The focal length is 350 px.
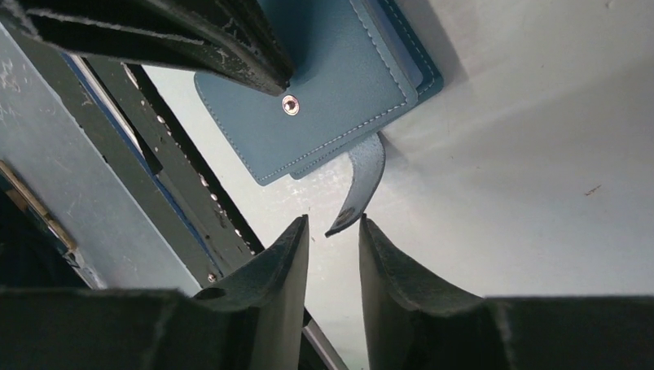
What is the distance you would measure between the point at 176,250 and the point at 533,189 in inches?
12.54

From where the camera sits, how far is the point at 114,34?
12.2 centimetres

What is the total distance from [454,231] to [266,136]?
102mm

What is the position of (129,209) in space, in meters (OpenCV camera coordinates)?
(-0.200, 0.025, 0.361)

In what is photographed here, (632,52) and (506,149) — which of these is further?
(506,149)

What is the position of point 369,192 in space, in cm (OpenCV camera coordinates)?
(1.8, 0.3, 14.8)

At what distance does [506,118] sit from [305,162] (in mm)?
87

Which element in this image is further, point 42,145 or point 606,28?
point 42,145

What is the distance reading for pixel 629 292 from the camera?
0.452 ft

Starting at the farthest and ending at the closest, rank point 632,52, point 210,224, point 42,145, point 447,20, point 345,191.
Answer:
point 42,145 → point 210,224 → point 345,191 → point 447,20 → point 632,52

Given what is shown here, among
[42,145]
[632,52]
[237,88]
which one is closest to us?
[632,52]

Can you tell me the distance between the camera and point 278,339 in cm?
6.8

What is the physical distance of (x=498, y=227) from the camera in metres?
0.155

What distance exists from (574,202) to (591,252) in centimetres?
2.5

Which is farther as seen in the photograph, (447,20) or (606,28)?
(447,20)

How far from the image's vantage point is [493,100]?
130 mm

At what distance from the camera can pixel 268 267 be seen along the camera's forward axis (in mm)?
90

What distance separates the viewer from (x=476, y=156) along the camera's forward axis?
0.144 meters

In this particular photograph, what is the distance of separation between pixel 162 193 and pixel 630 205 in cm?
30.7

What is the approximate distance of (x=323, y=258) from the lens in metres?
0.237

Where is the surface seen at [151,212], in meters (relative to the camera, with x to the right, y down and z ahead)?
(-0.166, 0.026, 0.335)

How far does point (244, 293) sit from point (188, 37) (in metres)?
0.082

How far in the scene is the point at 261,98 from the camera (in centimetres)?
16.2
